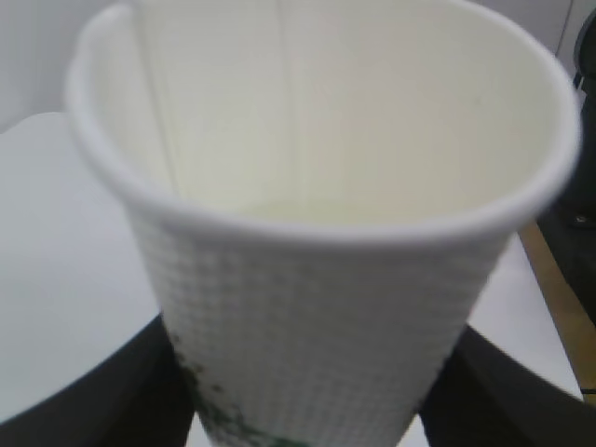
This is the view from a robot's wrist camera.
Question: Depth reading at point (344, 371) in m?
Answer: 0.072

Question: Ranking point (475, 345) and point (557, 294) by distance from the camera, which comes out farther?
Answer: point (557, 294)

Question: As seen in the photo, which lies farther from the camera: point (576, 190) or point (586, 361)?
Answer: point (576, 190)

Question: Please estimate how far point (586, 361) lies from point (475, 345). In m, please.
Answer: 0.244

Question: i need the depth for point (264, 310)
In m, please.
Answer: 0.063

Question: the depth at point (45, 387) in m?
Answer: 0.267

